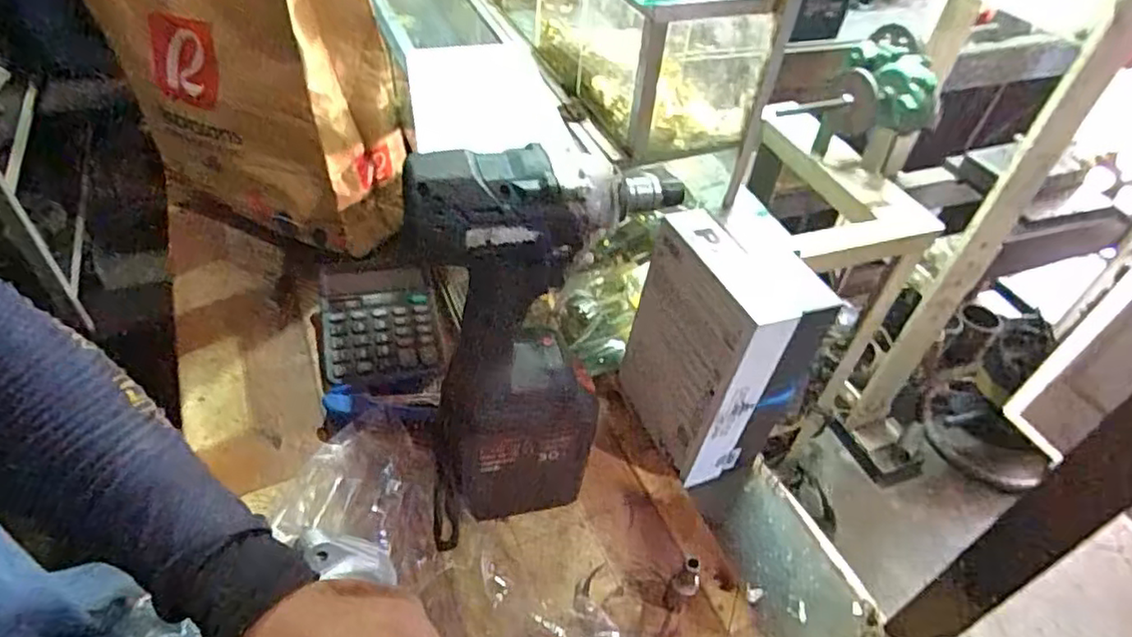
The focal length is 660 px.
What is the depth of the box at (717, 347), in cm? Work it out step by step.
Opposite edges: (794, 254), (683, 483)
True size across the view ≈ 22.4 cm
Size in pixels = sqrt((794 - 683)^2 + (483 - 254)^2) = 254 px
Depth = focal length * true size / size in pixels = 660 * 22.4 / 254 = 58.2 cm
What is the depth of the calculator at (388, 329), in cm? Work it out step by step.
Opposite edges: (319, 337), (442, 337)
True size across the view ≈ 12.9 cm
Size in pixels = 442 - 319 = 123 px
Depth = focal length * true size / size in pixels = 660 * 12.9 / 123 = 69.2 cm
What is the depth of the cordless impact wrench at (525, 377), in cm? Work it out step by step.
Opposite edges: (457, 148), (455, 548)
True size across the view ≈ 28.3 cm
Size in pixels = sqrt((457 - 455)^2 + (548 - 148)^2) = 400 px
Depth = focal length * true size / size in pixels = 660 * 28.3 / 400 = 46.7 cm
